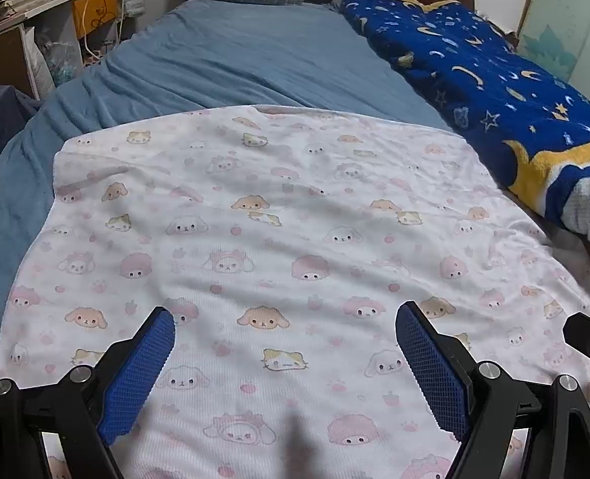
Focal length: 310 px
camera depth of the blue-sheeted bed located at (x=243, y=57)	59.0 cm
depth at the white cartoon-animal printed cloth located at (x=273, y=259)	25.9 cm
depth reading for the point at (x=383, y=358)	21.0 cm
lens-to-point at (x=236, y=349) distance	20.4 cm
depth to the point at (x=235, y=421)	16.3 cm
